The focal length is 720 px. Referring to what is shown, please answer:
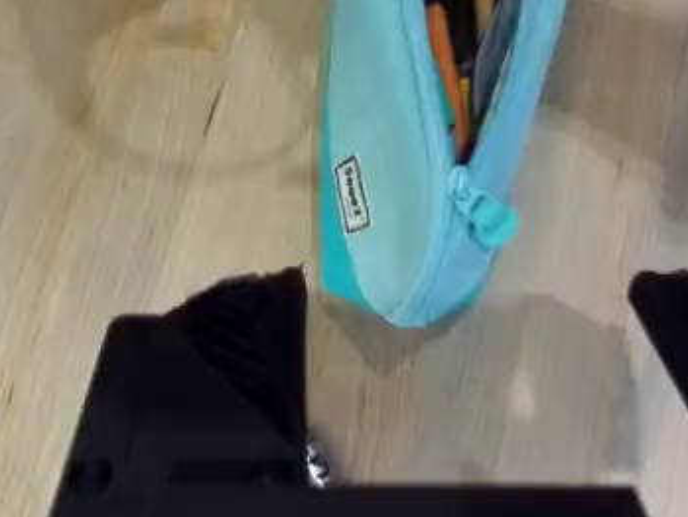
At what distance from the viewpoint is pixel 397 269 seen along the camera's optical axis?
30.1 centimetres

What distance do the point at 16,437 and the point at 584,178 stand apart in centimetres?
31.1

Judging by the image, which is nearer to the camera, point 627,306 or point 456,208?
point 456,208

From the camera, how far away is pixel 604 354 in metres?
0.351

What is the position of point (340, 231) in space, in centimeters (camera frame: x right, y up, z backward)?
(-0.2, 1.2, -33.2)

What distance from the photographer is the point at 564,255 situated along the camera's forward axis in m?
0.360

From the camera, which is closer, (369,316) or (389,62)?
(389,62)

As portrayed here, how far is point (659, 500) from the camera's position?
1.111ft

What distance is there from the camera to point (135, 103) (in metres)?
0.380

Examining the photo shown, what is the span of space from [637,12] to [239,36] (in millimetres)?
212

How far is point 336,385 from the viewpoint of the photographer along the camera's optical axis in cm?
35.1

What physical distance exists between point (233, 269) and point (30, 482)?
0.142m

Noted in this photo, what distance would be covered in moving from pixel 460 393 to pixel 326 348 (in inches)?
2.66

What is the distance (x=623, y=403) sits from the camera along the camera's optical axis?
346 millimetres

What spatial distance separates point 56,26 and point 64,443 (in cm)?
22.5

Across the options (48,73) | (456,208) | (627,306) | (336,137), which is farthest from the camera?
(48,73)

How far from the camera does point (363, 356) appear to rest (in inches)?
13.90

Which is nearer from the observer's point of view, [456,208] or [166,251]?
[456,208]

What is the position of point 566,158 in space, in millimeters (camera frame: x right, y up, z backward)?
(113, 51, -369)

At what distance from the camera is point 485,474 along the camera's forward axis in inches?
13.47

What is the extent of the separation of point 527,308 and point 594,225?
54 millimetres

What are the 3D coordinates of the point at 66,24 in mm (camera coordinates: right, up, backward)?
(-156, 131, -390)

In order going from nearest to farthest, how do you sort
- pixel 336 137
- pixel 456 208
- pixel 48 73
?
1. pixel 456 208
2. pixel 336 137
3. pixel 48 73
